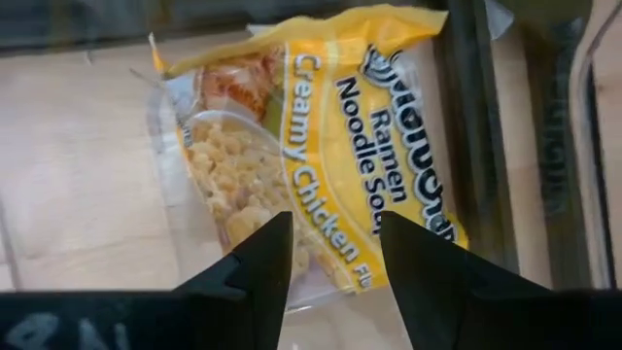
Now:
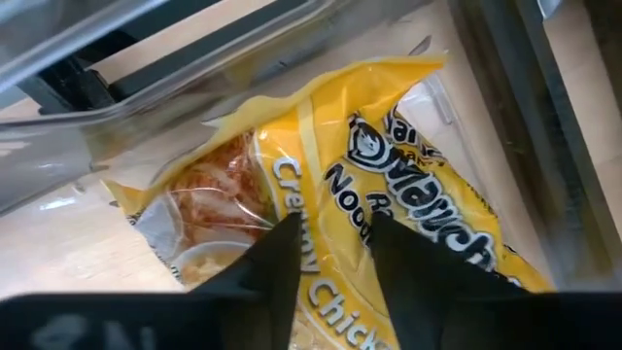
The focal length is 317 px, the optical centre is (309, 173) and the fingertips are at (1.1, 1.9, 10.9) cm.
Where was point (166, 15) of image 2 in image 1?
out of view
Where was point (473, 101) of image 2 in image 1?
[432, 90]
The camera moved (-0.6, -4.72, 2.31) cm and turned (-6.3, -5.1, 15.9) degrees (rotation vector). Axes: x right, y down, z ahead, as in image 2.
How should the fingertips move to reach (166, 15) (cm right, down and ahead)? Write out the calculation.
Same point in image 1: out of view, so can't triangulate
Depth by eye ≈ 11.1 cm
Right of the camera = (x - centre x) · depth / focal length = (166 - 309) · 11.1 / 317 = -5.0 cm
Down from the camera = (y - centre y) · depth / focal length = (15 - 173) · 11.1 / 317 = -5.5 cm
From the fingertips = (right, down, depth) - fingertips = (-5.0, -5.5, 11.1) - (1.1, 1.9, 10.9) = (-6.1, -7.4, 0.2) cm
If I closed now, would that point be between the fingertips? no
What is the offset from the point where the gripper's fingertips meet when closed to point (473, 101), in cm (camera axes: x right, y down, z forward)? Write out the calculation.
Same point in image 1: (432, 90)
Lens distortion: small
Corrected for the turn = (432, 90) rotated by (6.3, 5.1, -15.9) degrees = (436, 10)
Parallax in y = 10 - 101 = -91 px
Pixels from centre = 10 - 173 = -163 px
Depth = (focal length · move down - pixels from centre · move ahead) / parallax = (317 · (-4.72) - (-163) · 2.31) / (-91) = (-1496.24 - (-376.53)) / (-91) = -1119.71 / (-91) = 12.3 cm
Right of the camera = (x - centre x) · depth / focal length = (473 - 309) · 12.3 / 317 = 6.4 cm
Down from the camera = (y - centre y) · depth / focal length = (101 - 173) · 12.3 / 317 = -2.8 cm
From the fingertips = (right, down, depth) - fingertips = (6.4, -2.8, 12.3) - (1.1, 1.9, 10.9) = (5.3, -4.7, 1.4) cm
If I closed now, would that point be between the fingertips? no
